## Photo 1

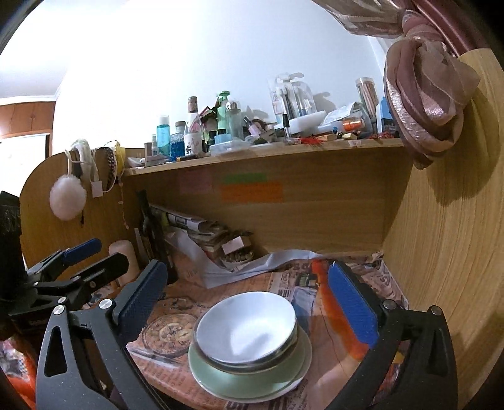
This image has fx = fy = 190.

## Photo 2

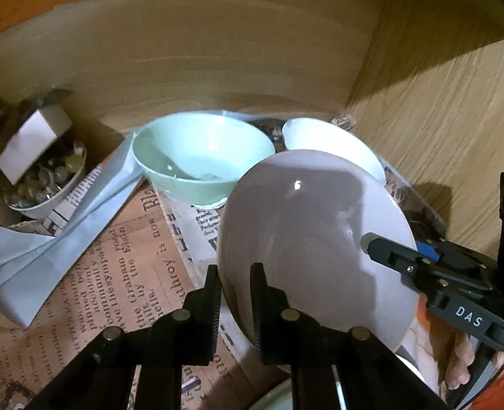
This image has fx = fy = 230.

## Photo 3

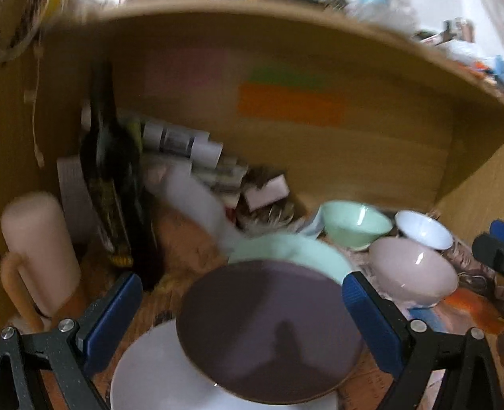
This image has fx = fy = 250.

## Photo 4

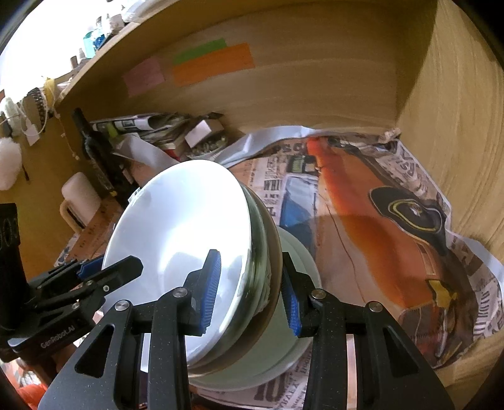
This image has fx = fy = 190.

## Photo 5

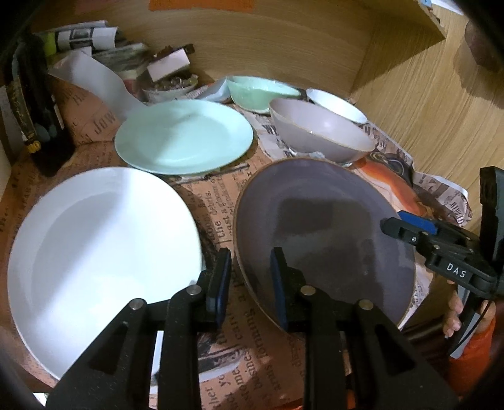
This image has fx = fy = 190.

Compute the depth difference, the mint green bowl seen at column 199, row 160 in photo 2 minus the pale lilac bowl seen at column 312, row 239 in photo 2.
Looks like 8.0 cm.

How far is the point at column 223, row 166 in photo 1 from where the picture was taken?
About 61.4 cm from the camera.

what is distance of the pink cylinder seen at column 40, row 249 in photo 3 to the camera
Maybe 17.0 cm.

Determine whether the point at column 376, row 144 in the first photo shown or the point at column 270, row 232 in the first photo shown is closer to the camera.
The point at column 376, row 144 in the first photo shown is the nearer one.

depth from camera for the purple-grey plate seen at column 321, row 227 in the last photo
The camera is 17.4 cm from the purple-grey plate seen at column 321, row 227 in the last photo.

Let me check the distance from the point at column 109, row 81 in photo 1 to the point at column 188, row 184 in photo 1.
Approximately 89.3 cm.

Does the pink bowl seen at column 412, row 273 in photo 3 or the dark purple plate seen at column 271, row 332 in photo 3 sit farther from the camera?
That's the pink bowl.

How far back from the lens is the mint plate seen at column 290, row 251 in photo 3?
Somewhere near 38.8 cm.

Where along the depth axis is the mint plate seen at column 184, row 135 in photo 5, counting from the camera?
I'd say 23.7 cm.

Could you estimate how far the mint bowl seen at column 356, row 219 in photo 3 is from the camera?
Estimated at 47.5 cm.

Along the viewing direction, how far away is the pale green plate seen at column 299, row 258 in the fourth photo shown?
Its depth is about 18.3 cm.

